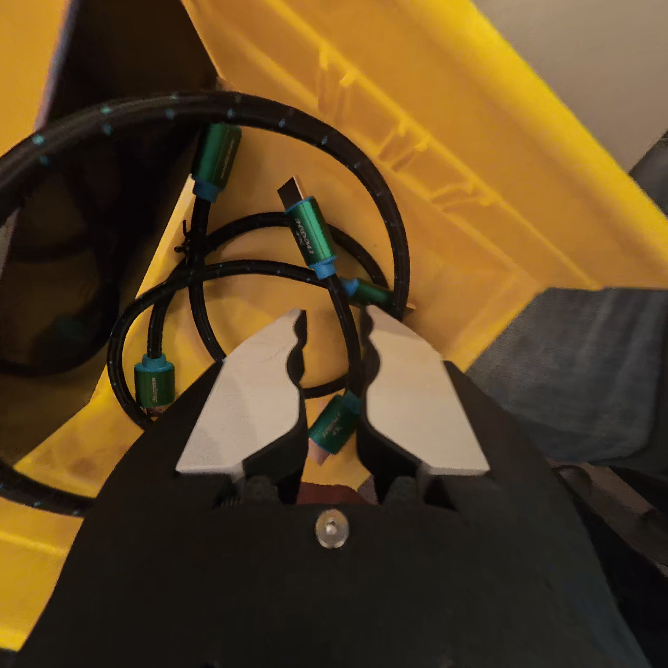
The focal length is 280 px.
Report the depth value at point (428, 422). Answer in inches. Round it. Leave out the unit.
3

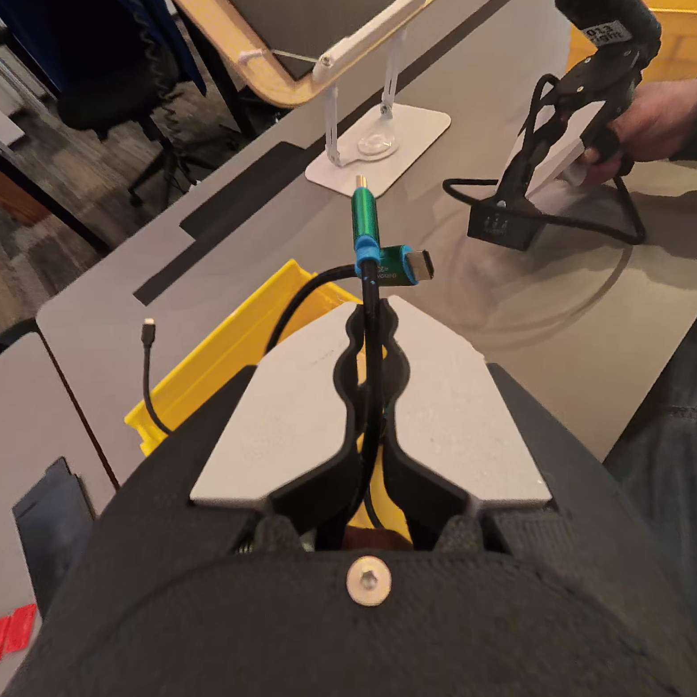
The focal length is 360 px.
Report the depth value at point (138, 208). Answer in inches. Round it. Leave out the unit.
81

